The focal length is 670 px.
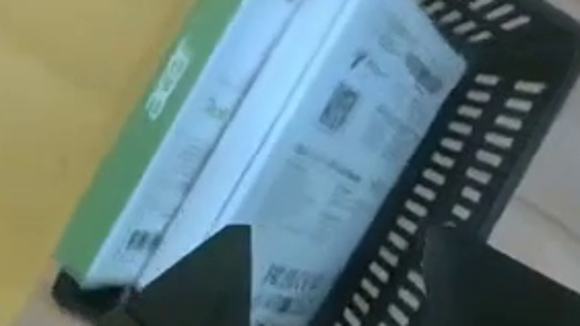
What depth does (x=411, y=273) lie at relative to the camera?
234 mm

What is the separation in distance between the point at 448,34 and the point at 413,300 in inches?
3.75

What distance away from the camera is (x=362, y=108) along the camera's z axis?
0.212m

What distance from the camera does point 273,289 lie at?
222 mm

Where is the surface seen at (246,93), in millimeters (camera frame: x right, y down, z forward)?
(-12, -19, 187)

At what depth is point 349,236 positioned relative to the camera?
24.2cm

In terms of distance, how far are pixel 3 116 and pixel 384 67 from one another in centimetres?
14.1

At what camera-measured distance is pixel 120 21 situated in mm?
247

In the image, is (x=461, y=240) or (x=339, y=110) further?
(x=339, y=110)

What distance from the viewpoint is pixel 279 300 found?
22.7 centimetres

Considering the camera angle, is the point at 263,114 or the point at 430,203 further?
the point at 430,203

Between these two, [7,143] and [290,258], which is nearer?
[290,258]

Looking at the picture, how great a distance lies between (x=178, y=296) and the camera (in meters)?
0.079

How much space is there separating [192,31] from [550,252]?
18.4cm

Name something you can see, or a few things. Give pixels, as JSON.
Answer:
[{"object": "black mesh basket", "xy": [481, 201]}]

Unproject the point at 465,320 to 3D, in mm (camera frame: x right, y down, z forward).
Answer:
(23, 21, 90)

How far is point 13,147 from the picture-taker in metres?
0.247

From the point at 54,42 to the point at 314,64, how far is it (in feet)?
0.366
